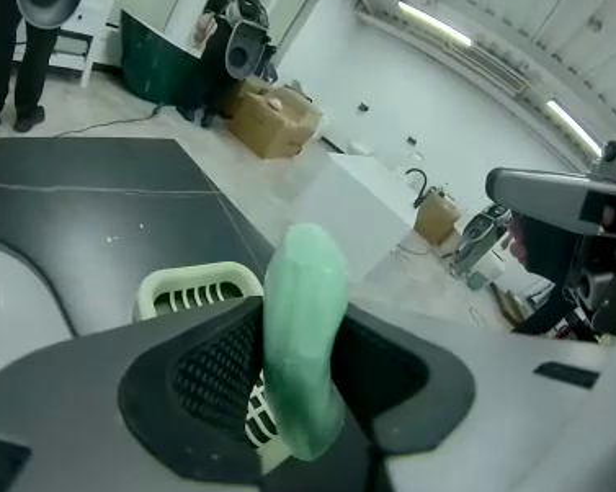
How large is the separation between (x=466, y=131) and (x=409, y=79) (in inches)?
54.48

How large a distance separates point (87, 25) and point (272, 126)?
5.845ft

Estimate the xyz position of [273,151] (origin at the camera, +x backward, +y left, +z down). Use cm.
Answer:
(-234.4, 34.7, -95.1)

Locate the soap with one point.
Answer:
[304,329]

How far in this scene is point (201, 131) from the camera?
1.937 metres

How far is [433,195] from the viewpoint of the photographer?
12.028 feet

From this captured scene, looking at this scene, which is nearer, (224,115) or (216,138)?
(216,138)

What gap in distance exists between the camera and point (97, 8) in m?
0.804

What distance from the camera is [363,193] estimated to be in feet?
5.148

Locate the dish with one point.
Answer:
[182, 288]

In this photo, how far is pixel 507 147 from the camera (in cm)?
331.6

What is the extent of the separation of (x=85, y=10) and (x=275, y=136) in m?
1.891

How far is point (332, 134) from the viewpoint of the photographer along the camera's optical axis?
4577 mm

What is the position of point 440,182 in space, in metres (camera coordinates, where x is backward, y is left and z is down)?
(-4.046, -2.386, -1.033)

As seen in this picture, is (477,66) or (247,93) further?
(477,66)

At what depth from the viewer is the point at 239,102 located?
2.218m

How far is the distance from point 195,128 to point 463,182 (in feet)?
13.931

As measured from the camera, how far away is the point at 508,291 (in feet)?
13.306

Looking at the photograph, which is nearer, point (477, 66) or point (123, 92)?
point (123, 92)
